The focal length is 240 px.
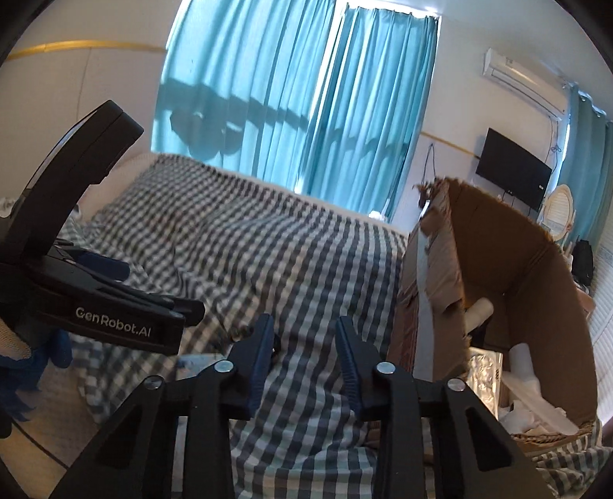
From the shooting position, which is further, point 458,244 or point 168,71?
point 168,71

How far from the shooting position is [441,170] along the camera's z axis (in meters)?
1.723

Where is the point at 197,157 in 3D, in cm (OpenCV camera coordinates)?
(-53.1, -45.4, 103.7)

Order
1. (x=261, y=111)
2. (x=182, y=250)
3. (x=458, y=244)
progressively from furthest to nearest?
1. (x=261, y=111)
2. (x=182, y=250)
3. (x=458, y=244)

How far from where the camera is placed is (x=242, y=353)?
0.084m

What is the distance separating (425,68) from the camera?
147.5 cm

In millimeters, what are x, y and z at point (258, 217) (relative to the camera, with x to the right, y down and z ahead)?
(-89, -61, 444)

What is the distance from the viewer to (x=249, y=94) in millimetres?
1116

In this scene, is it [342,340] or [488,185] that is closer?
[342,340]

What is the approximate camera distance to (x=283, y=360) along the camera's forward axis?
235mm

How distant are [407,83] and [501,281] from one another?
6.849 ft

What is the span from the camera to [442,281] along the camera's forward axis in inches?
5.99

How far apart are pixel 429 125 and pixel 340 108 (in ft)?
2.666

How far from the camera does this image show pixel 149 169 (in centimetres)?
50.4

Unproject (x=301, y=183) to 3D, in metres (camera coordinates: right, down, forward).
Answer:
(-0.048, -0.640, 2.303)

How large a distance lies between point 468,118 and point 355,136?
1.049 meters

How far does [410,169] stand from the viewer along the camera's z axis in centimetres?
184.1

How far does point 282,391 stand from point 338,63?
95.57 inches

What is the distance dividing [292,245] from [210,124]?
3.281 feet

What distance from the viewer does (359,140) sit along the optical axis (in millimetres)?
1996

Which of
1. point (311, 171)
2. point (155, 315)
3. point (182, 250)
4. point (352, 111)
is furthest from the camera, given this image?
point (311, 171)

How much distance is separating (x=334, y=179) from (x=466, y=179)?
1218 mm

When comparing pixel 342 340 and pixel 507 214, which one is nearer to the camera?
pixel 342 340
